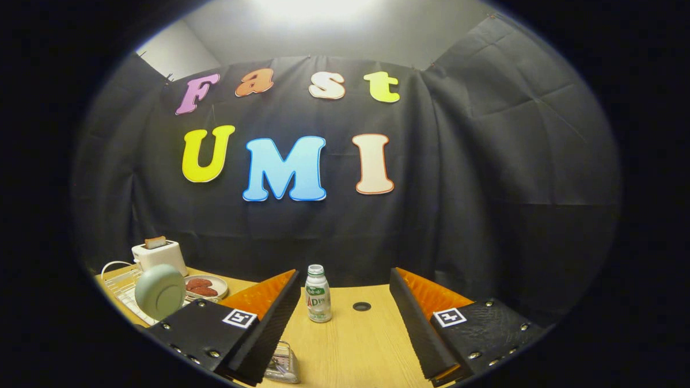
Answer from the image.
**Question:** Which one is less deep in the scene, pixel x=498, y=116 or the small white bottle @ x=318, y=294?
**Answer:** the small white bottle @ x=318, y=294

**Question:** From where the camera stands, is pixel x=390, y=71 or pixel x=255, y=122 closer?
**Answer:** pixel x=255, y=122

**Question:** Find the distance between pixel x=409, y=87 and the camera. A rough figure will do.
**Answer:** 84 centimetres

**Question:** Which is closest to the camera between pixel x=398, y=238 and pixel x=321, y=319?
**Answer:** pixel x=321, y=319

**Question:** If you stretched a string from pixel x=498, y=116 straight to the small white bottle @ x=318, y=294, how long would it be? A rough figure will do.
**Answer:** 87 centimetres

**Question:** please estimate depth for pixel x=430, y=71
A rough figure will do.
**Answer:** 77 centimetres

